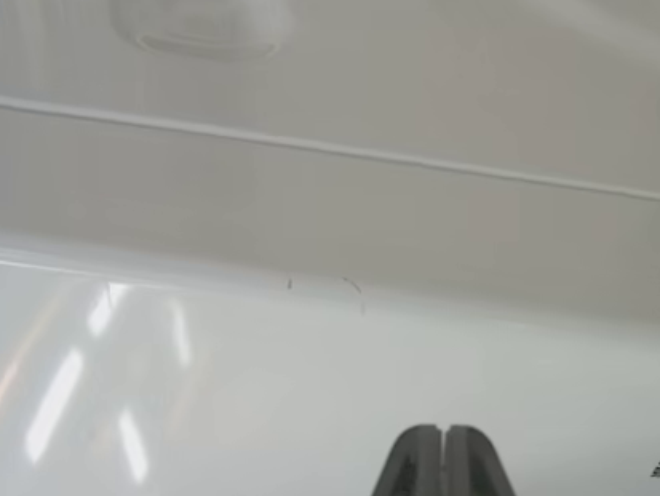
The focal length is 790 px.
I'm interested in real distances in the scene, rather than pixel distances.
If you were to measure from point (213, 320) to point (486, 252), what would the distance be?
0.213 ft

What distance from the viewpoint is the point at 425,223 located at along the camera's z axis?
0.629ft

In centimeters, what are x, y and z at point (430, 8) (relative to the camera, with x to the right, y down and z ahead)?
(3.4, -8.0, 27.3)

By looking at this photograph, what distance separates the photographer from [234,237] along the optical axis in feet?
0.60

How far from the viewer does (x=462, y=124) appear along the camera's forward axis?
0.731ft

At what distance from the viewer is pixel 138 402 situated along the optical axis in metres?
0.20

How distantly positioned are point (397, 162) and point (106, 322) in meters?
0.08

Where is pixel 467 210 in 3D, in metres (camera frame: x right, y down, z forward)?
(0.033, -0.010, 0.195)

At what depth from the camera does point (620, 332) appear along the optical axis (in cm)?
16.9

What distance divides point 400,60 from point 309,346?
10.5 centimetres

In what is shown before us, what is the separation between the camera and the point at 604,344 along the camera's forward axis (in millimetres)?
169

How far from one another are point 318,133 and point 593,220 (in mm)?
75

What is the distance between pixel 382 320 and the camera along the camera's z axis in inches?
6.86

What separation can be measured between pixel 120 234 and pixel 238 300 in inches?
1.21

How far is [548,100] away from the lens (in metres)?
0.24

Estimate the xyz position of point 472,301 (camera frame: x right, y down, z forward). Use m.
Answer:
(0.031, 0.012, 0.173)

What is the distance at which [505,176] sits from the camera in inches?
8.11

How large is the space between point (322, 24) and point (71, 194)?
10.6 cm
